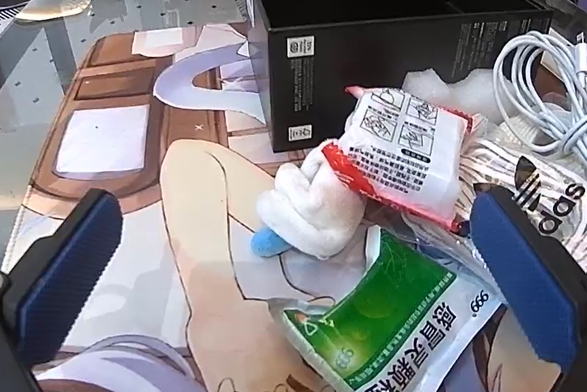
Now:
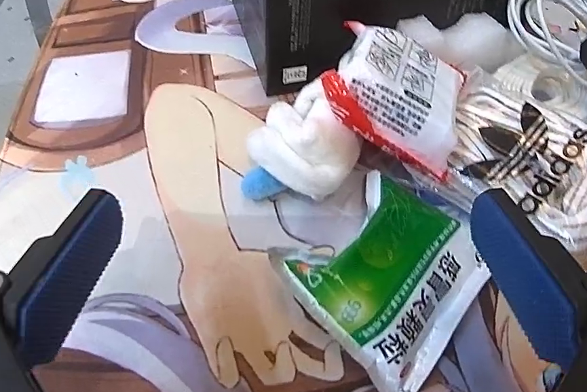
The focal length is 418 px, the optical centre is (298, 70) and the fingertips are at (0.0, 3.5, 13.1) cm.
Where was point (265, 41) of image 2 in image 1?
[270, 102]
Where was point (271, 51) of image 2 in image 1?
[276, 112]
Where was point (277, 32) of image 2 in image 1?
[281, 93]
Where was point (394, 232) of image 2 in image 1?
[390, 284]
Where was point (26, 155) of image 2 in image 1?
[48, 203]
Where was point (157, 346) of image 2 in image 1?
[163, 384]
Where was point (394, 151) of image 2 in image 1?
[397, 207]
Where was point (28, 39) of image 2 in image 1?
[52, 79]
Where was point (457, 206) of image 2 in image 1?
[455, 259]
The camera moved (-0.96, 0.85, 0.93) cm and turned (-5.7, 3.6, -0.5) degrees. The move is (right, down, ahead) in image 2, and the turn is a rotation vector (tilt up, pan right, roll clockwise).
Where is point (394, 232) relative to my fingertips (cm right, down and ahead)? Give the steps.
Same point in image 1: (390, 284)
Lens distortion: too large to triangulate
Depth ~ 13.6 cm
Right of the camera ~ 3.4 cm
Down from the camera ~ 5.7 cm
Offset = (right, down, depth) - fingertips = (3.4, 5.7, 13.6) - (0.0, 3.5, 13.1) = (3.4, 2.2, 0.5) cm
Between the fingers? no
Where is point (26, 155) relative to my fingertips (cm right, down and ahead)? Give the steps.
Same point in image 1: (48, 203)
Lens distortion: too large to triangulate
Depth ~ 17.1 cm
Right of the camera ~ -13.3 cm
Down from the camera ~ 4.2 cm
Offset = (right, down, depth) - fingertips = (-13.3, 4.2, 17.1) - (0.0, 3.5, 13.1) = (-13.3, 0.7, 4.0) cm
Between the fingers? no
